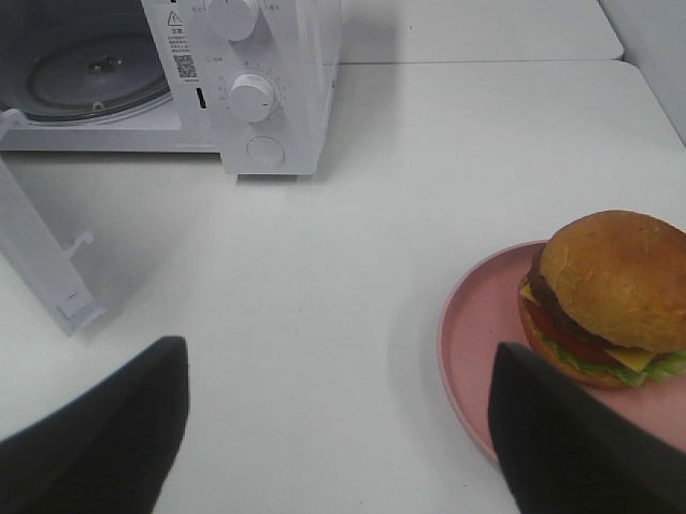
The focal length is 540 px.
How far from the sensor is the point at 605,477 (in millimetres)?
78

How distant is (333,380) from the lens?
0.391m

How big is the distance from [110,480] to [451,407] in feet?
1.043

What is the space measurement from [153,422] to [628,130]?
22.90 inches

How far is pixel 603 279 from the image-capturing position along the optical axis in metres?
0.322

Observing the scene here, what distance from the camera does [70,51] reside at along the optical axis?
2.041 feet

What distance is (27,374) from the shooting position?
1.345 feet

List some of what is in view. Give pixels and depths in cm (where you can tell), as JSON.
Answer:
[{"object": "white table", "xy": [354, 269], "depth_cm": 45.8}, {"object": "small round burger", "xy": [612, 295], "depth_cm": 31.7}, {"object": "glass turntable", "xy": [86, 74]}, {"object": "pink round plate", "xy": [477, 355], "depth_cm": 38.9}]

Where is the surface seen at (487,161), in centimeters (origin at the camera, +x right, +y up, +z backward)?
(14.5, 9.6, -53.8)

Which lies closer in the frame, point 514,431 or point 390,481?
point 514,431

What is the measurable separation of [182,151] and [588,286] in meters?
0.391

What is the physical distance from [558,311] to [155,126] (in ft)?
1.314

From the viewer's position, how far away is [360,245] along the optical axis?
47.6cm

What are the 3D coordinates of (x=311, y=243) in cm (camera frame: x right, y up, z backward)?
(-2.8, 1.2, -48.2)

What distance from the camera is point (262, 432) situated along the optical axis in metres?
0.369

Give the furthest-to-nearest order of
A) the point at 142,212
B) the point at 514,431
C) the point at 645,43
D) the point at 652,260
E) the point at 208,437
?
1. the point at 645,43
2. the point at 142,212
3. the point at 208,437
4. the point at 652,260
5. the point at 514,431

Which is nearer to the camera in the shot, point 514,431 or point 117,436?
point 117,436

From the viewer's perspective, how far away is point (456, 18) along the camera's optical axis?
2.454ft
